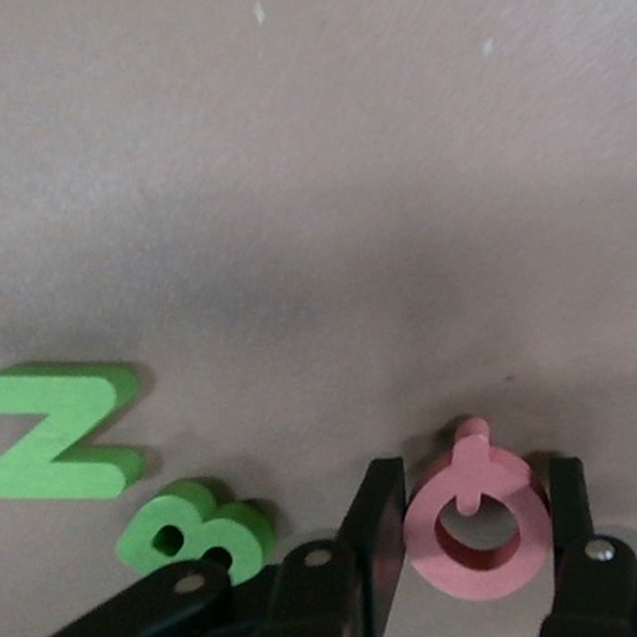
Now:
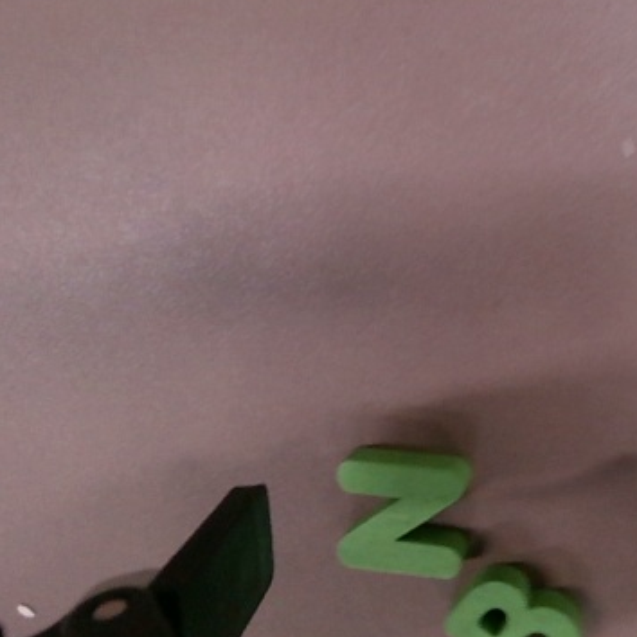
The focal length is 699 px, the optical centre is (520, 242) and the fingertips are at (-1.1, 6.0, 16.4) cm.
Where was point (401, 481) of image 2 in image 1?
[47, 394]
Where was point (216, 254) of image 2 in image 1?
out of view
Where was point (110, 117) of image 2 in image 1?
out of view
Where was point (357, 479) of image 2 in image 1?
out of view
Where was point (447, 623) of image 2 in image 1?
[118, 548]
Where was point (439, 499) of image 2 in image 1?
[91, 411]
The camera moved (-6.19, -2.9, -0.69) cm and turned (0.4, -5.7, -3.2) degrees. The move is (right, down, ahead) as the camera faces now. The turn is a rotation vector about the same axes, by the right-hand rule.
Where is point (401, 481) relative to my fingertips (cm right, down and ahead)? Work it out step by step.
Match in image 1: (47, 394)
Lens distortion: small
Without the rotation = (47, 394) rotated by (-0.4, 5.7, 3.2) degrees = (134, 367)
Shift in x = 134 - 401 = -267 px
Pixels from centre = 134 - 520 = -386 px
Depth = (focal length × move right - pixels from centre × move ahead) / shift = (699 × (-6.19) - (-386) × (-0.69)) / (-267) = (-4326.81 - 266.34) / (-267) = -4593.15 / (-267) = 17.2 cm
Right of the camera = (x - centre x) × depth / focal length = (401 - 520) × 17.2 / 699 = -2.9 cm
Down from the camera = (y - centre y) × depth / focal length = (481 - 242) × 17.2 / 699 = 5.9 cm
From the fingertips = (right, down, depth) - fingertips = (-2.9, 5.9, 17.2) - (-1.1, 6.0, 16.4) = (-1.8, -0.1, 0.8) cm
Would closing now pinch that exact spot? maybe
